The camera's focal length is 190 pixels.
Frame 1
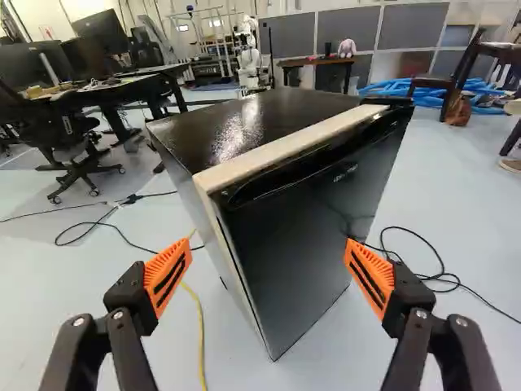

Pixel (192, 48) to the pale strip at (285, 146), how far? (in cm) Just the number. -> 729.4
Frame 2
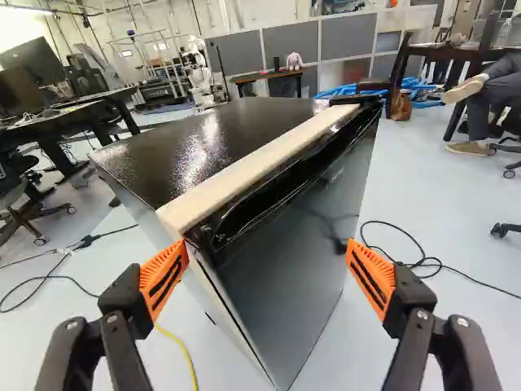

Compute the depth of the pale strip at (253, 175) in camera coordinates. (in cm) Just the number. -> 23.0
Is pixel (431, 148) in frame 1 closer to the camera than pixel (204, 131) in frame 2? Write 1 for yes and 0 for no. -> 0
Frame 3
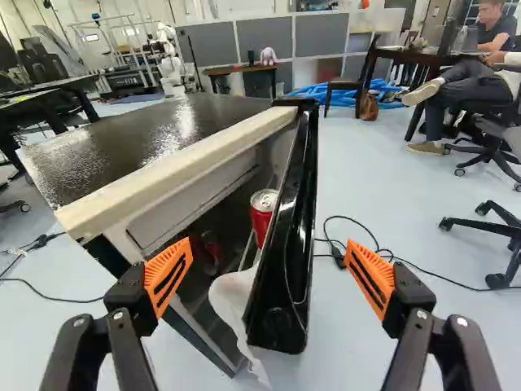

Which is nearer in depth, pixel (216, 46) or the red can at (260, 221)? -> red can at (260, 221)
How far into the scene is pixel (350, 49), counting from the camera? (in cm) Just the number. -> 314.2
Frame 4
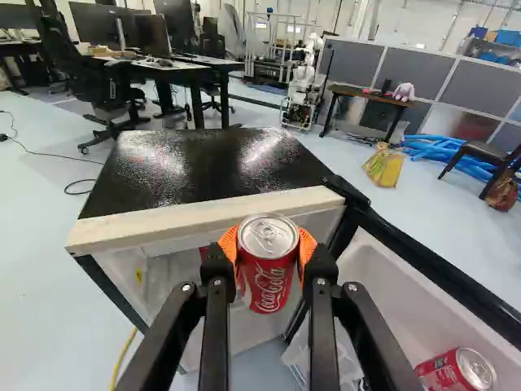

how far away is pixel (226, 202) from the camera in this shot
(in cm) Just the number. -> 32.9
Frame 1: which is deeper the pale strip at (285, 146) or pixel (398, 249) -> pixel (398, 249)
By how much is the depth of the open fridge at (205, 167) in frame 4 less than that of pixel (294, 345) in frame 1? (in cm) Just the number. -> 35.8
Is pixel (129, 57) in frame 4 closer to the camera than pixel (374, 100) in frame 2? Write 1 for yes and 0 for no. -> 0
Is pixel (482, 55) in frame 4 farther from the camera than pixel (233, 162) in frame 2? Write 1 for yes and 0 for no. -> 1
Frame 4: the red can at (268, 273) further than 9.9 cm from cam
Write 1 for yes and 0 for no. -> 1
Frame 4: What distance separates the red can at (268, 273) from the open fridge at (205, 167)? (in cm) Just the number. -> 31.9
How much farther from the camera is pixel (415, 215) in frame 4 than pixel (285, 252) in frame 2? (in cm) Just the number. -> 142.2
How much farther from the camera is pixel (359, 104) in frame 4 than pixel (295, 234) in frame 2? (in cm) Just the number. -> 268.2
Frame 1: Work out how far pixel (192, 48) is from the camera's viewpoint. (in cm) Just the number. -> 558.9
